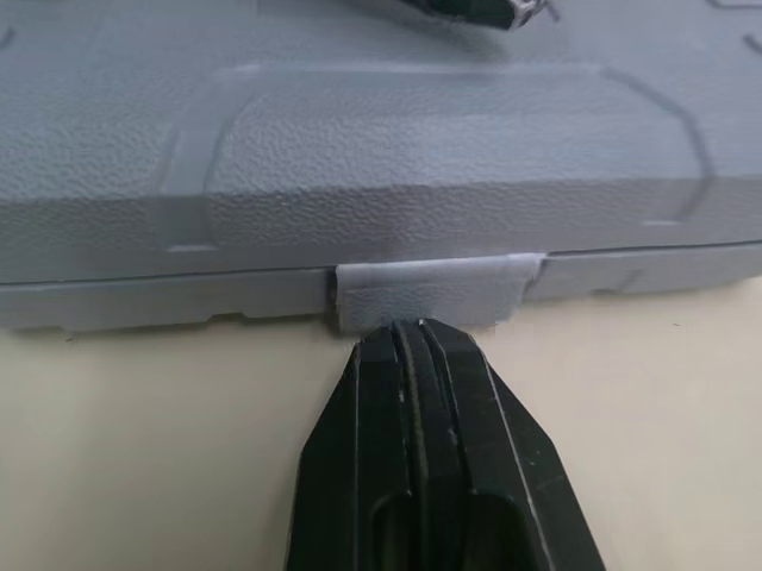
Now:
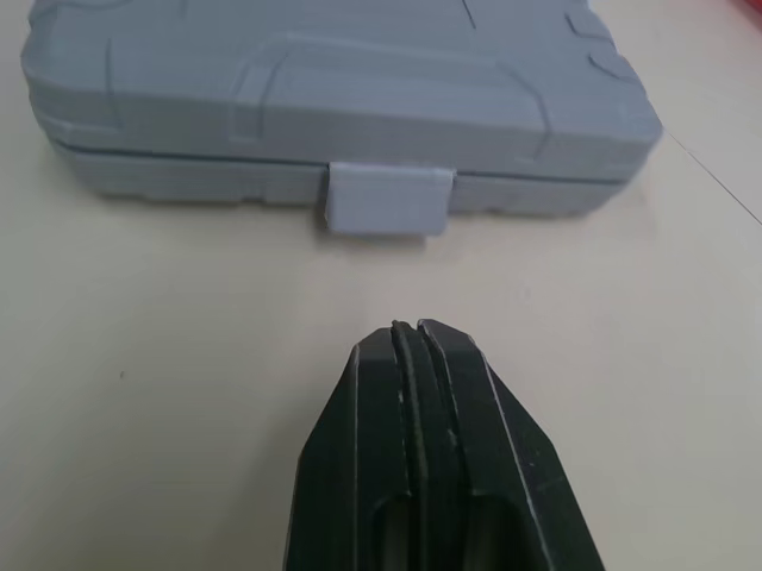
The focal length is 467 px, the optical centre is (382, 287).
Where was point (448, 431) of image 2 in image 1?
on the gripper
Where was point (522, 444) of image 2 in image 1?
on the gripper
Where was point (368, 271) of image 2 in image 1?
hidden
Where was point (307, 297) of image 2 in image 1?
hidden
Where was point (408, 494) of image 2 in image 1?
on the gripper
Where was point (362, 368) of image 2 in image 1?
on the gripper
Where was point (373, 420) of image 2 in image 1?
on the gripper
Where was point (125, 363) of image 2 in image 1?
out of view
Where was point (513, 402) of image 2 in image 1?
on the gripper
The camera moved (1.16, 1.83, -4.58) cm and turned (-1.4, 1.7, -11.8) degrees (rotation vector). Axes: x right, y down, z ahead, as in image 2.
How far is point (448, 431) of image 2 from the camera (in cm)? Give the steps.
Match in image 1: it moves with the camera, so can't triangulate
Estimated depth ≈ 6.1 cm
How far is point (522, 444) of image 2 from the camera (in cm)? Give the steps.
Match in image 1: it moves with the camera, so can't triangulate
Estimated depth ≈ 6.1 cm
